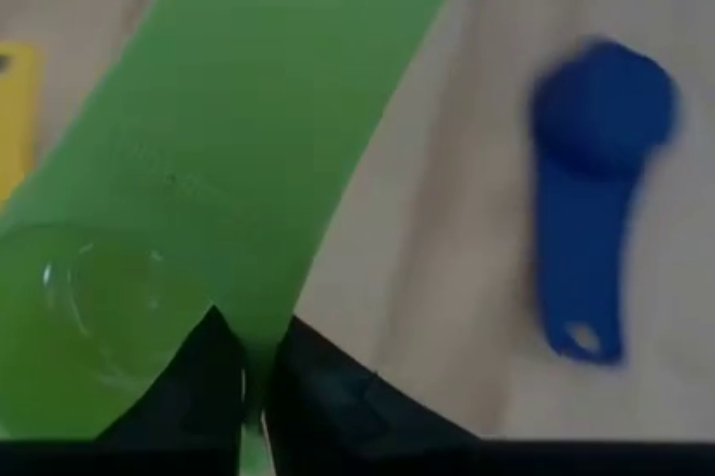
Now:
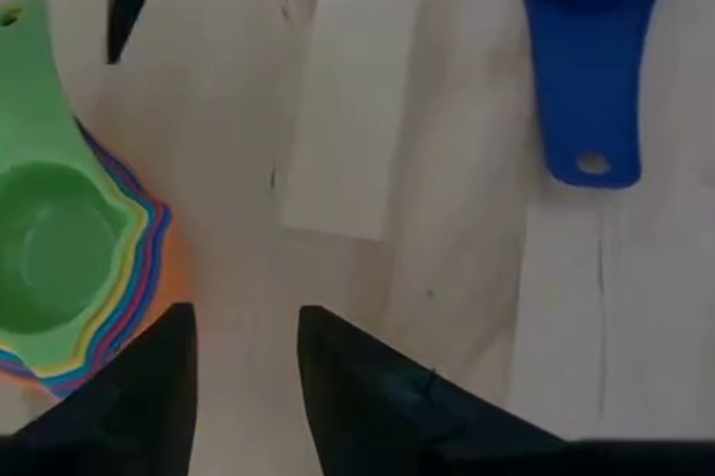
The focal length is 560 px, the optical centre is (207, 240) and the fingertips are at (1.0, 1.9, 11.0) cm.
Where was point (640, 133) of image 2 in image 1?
[620, 308]
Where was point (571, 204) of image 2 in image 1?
[558, 372]
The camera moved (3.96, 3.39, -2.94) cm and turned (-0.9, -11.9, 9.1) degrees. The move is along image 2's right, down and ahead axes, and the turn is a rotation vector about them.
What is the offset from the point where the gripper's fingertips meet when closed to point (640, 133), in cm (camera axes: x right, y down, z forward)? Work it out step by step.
Same point in image 1: (620, 308)
Lens distortion: small
Without the rotation = (620, 308) rotated by (0.9, 11.9, -9.1) degrees = (841, 222)
Disparity in x = 841 - 640 = 201 px
Pixels from centre = 841 - 207 = 634 px
Depth = (focal length · move right - pixels from centre · move ahead) / disparity = (560 · 3.96 - 634 · (-2.94)) / 201 = (2217.6 - (-1863.96)) / 201 = 4081.56 / 201 = 20.3 cm
Right of the camera ≈ 15.9 cm
Down from the camera ≈ -3.9 cm
Offset = (right, down, depth) - fingertips = (15.9, -3.9, 20.3) - (1.0, 1.9, 11.0) = (14.9, -5.8, 9.3) cm
Would closing now pinch that exact spot? no
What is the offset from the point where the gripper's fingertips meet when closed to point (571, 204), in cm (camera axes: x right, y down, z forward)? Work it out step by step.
Same point in image 1: (558, 372)
Lens distortion: small
Without the rotation = (558, 372) rotated by (0.9, 11.9, -9.1) degrees = (766, 308)
Disparity in x = 766 - 571 = 195 px
Pixels from centre = 766 - 207 = 559 px
Depth = (focal length · move right - pixels from centre · move ahead) / disparity = (560 · 3.96 - 559 · (-2.94)) / 195 = (2217.6 - (-1643.46)) / 195 = 3861.06 / 195 = 19.8 cm
Right of the camera = (x - centre x) · depth / focal length = (571 - 207) · 19.8 / 560 = 12.9 cm
Down from the camera = (y - centre y) · depth / focal length = (204 - 240) · 19.8 / 560 = -1.3 cm
Offset = (right, down, depth) - fingertips = (12.9, -1.3, 19.8) - (1.0, 1.9, 11.0) = (11.9, -3.2, 8.8) cm
Would closing now pinch that exact spot? no
